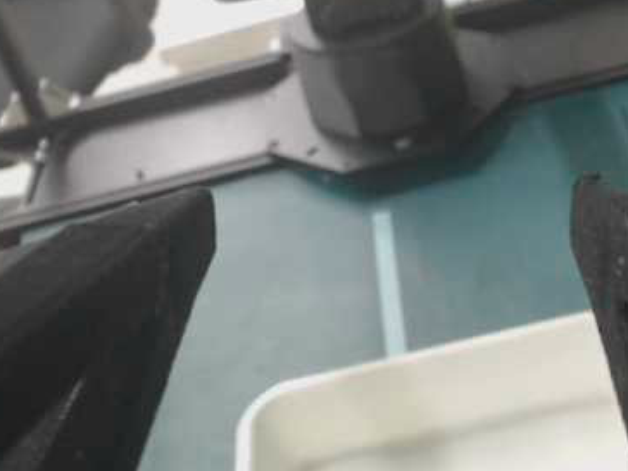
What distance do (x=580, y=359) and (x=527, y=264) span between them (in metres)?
0.112

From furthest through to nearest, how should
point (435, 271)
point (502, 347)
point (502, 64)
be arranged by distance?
point (502, 64)
point (435, 271)
point (502, 347)

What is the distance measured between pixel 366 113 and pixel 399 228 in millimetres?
103

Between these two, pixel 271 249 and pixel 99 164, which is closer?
pixel 271 249

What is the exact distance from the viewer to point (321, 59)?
2.620ft

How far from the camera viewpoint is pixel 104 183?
91.2 centimetres

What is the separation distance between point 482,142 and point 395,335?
0.199 m

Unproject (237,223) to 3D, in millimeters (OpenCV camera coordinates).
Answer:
(-55, -9, 805)

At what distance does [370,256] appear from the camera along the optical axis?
73.5 centimetres

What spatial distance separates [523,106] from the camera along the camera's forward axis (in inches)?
32.46

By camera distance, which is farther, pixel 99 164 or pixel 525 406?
pixel 99 164

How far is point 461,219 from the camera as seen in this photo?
2.425 ft

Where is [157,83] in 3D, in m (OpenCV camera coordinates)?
(-0.139, -0.136, 1.003)

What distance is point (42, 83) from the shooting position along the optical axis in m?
1.007

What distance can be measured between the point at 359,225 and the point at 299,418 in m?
0.200

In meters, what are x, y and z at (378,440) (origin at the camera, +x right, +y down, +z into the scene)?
(0.034, 0.109, 0.598)

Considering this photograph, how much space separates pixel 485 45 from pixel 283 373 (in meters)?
0.345

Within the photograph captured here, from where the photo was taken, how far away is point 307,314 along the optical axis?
70.3 centimetres

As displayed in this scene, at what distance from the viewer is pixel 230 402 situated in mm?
658

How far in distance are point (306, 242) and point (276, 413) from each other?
19.4 cm

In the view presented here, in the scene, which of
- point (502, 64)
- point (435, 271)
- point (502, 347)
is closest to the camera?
point (502, 347)

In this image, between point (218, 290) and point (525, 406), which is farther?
point (218, 290)

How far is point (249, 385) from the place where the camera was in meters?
0.666
